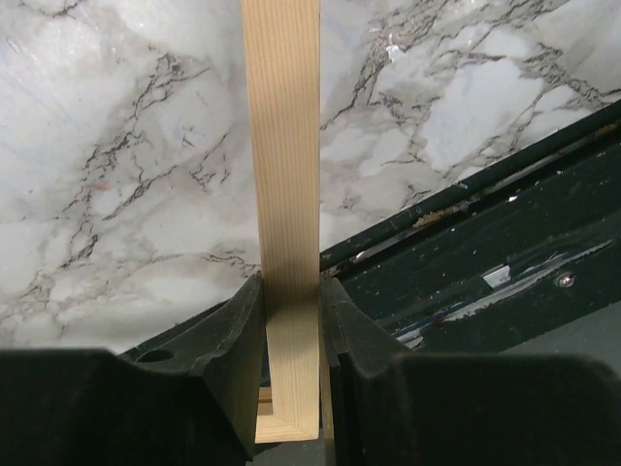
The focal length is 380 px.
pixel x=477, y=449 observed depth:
2.9cm
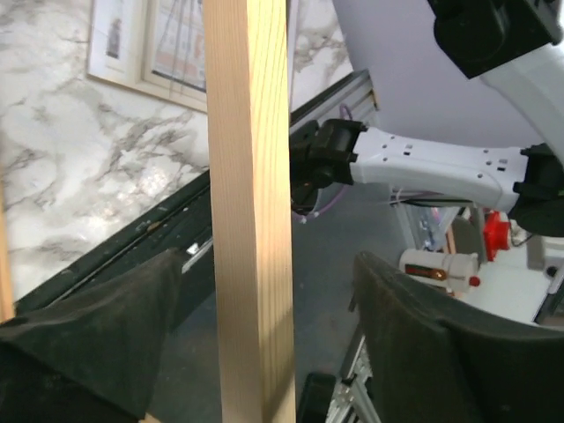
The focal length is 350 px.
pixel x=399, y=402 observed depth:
10.0cm
